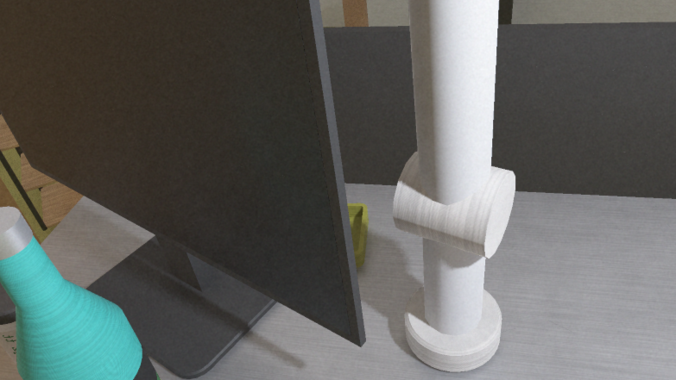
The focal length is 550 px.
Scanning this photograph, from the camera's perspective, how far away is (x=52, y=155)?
68.5 cm

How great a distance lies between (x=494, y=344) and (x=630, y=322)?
15.5 cm

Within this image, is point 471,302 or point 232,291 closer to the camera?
point 471,302

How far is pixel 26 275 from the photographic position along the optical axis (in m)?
0.35

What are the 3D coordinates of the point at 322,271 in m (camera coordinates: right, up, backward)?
(-0.012, -0.065, -0.443)

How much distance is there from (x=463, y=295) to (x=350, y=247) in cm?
15.9

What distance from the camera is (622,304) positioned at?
594 mm

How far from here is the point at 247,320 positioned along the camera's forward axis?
626mm

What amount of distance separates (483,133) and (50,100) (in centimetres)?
44.9

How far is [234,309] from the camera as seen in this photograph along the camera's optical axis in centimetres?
64.1

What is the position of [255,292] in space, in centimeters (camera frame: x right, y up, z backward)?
(-9.7, -12.1, -65.8)

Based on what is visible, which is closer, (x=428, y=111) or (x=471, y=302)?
(x=428, y=111)

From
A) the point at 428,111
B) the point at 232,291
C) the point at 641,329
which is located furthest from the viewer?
the point at 232,291

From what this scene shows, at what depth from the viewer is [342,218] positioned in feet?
1.26

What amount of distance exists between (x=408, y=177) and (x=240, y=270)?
0.19 metres

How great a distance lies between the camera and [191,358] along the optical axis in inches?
23.43

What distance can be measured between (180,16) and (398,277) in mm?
409

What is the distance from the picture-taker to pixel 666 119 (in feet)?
2.70

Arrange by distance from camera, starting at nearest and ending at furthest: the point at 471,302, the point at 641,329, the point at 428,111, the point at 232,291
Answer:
the point at 428,111, the point at 471,302, the point at 641,329, the point at 232,291

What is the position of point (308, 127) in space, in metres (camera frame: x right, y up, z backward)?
(-0.018, 0.039, -0.349)

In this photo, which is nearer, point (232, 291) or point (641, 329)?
point (641, 329)

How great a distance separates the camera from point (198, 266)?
2.125 feet

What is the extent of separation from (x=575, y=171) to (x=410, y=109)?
295mm
